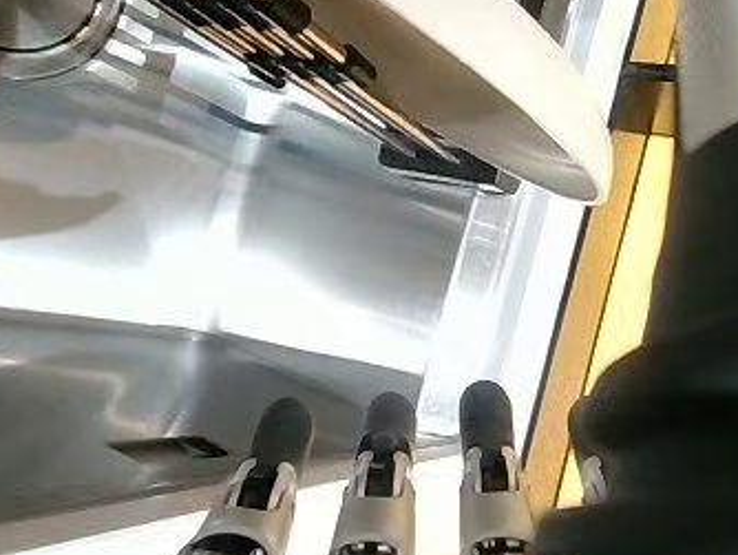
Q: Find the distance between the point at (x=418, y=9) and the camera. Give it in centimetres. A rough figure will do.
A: 14 cm
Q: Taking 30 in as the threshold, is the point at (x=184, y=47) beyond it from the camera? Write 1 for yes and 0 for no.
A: 0
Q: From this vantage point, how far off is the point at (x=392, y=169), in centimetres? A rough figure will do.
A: 41 cm
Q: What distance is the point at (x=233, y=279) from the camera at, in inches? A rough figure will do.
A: 19 in
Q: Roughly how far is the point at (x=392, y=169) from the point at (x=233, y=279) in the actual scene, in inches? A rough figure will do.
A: 6 in
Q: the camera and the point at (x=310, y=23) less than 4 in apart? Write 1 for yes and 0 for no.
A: 0
